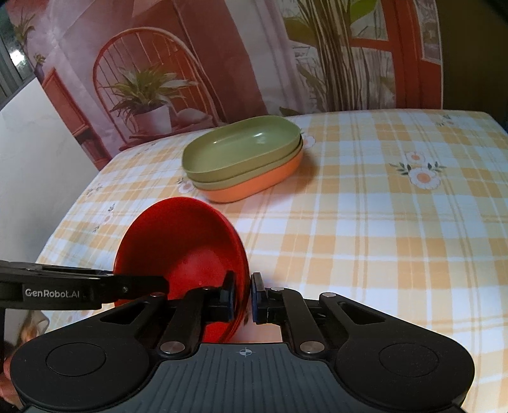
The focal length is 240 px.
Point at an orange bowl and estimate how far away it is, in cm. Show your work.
Position in the image: (231, 194)
Edges: (208, 199), (300, 162)
Size in pixels = sqrt((300 - 208)**2 + (199 - 162)**2) = 99 px
Physical size ~ 11.7 cm
Depth = focal length * physical size / size in pixels = 240 * 11.7 / 99 = 28.4 cm
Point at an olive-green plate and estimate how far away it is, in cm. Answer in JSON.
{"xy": [233, 149], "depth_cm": 34.6}
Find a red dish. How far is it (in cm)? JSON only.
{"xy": [180, 240], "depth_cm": 19.2}
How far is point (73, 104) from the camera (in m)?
0.644
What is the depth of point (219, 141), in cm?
35.3
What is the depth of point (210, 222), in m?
0.179
